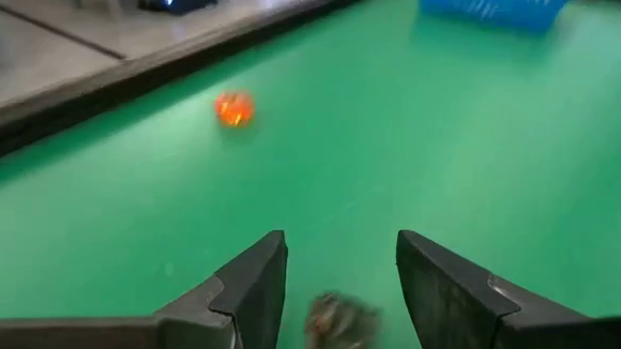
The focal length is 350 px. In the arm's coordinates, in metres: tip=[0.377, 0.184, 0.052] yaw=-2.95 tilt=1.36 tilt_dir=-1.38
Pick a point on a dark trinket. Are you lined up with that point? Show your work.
Dark trinket: at (341, 330)
Going straight down, the gripper lands at: (335, 310)
Gap right in the picture: about 0.002 m
Gap up in the picture: about -0.007 m
Picture right, in the arm's axes = (cos(yaw), sin(yaw)) = (cos(-2.95), sin(-2.95)) = (-0.982, -0.190)
Picture up, in the arm's axes = (-sin(yaw), cos(yaw)) = (0.190, -0.982)
Move = gap right * picture right + gap up * picture up = 0.002 * (-0.982, -0.190) + (-0.007) * (0.190, -0.982) = (-0.003, 0.006) m
Target = tip + move = (0.377, 0.184) + (-0.003, 0.006) = (0.374, 0.190) m
Distance to move = sqrt((-0.003)^2 + 0.006^2) = 0.007 m
Lined up (within 0.02 m)? 0.007 < 0.02, so yes
